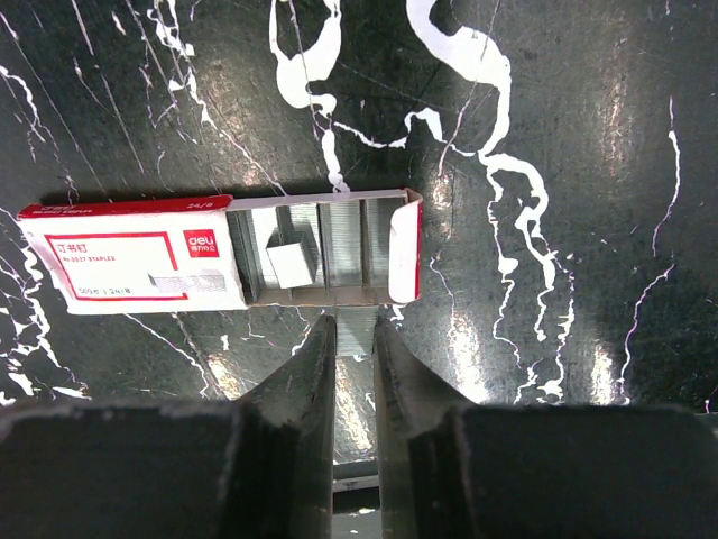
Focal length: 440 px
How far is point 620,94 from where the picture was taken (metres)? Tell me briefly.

The distance from the camera to point 620,94 is 0.125 metres.

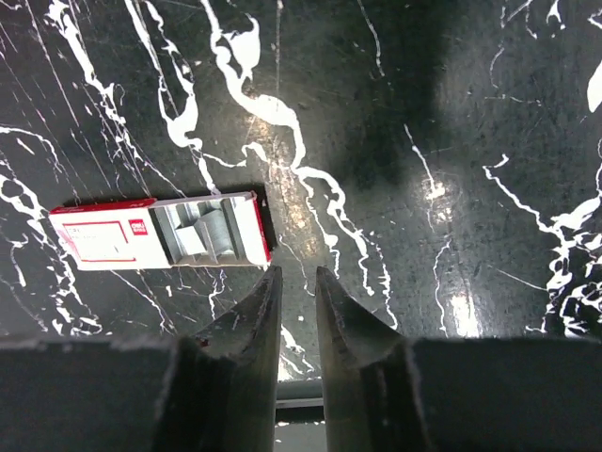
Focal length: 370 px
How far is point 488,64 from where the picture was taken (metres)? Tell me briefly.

The distance from the camera to point 488,64 is 0.141 metres.

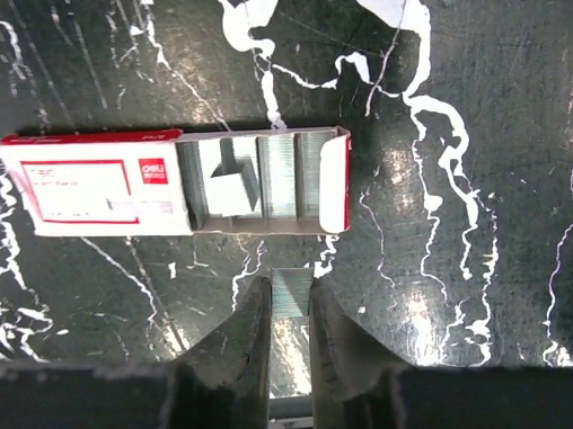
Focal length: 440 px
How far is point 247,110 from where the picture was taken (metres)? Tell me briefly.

The distance from the camera to point 247,110 is 0.159 metres.

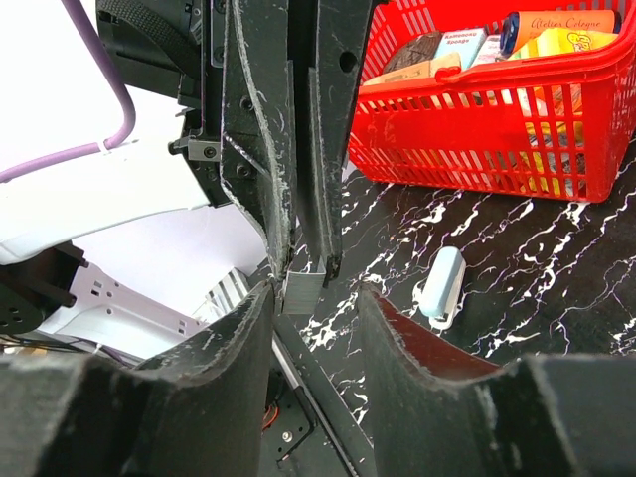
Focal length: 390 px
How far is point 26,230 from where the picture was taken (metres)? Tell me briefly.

The distance from the camera to point 26,230 is 0.293 metres.

